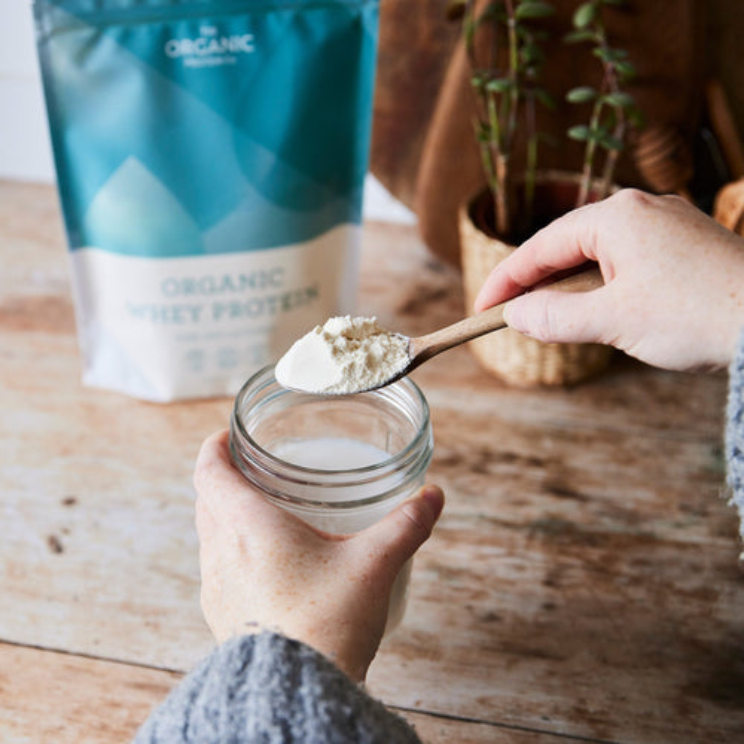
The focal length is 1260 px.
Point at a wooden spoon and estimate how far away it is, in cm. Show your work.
Position in the image: (411, 345)
Endpoints: (286, 387), (601, 283)
Apparent size = √((601 - 286)² + (387 - 283)²) = 332 px
Real size ≈ 13.8 cm
Depth = focal length · real size / apparent size = 1260 · 13.8 / 332 = 52.4 cm
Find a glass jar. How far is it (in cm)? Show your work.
Position in the image: (335, 454)
Endpoints: (234, 409), (415, 490)
Apparent size = √((415 - 234)² + (490 - 409)²) = 198 px
Real size ≈ 8.9 cm
Depth = focal length · real size / apparent size = 1260 · 8.9 / 198 = 56.6 cm
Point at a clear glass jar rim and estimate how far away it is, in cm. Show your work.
Position in the image: (325, 475)
Endpoints: (231, 439), (430, 448)
Apparent size = √((430 - 231)² + (448 - 439)²) = 199 px
Real size ≈ 8.2 cm
Depth = focal length · real size / apparent size = 1260 · 8.2 / 199 = 51.9 cm
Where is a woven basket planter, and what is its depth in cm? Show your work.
Position in the image: (508, 341)
Endpoints: (487, 194), (542, 384)
Apparent size = √((542 - 487)² + (384 - 194)²) = 198 px
Real size ≈ 11.5 cm
Depth = focal length · real size / apparent size = 1260 · 11.5 / 198 = 73.2 cm
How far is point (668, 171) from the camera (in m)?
0.773
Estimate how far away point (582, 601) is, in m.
0.607
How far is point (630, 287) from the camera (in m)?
0.490
